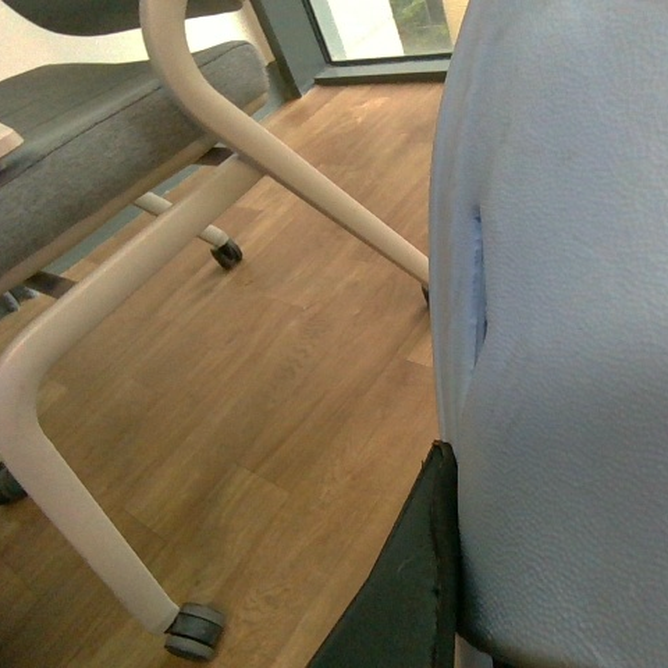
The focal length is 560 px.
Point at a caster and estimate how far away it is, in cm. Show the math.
Position in the image: (196, 629)
Opposite edges: (172, 624), (218, 641)
Apparent size = √((218 − 172)² + (641 − 624)²) = 49 px
Real size ≈ 5.6 cm
Distance from the camera = focal length × real size / apparent size = 560 × 5.6 / 49 = 64.0 cm
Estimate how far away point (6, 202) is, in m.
0.431
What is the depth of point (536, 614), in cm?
6.4
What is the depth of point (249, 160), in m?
0.531
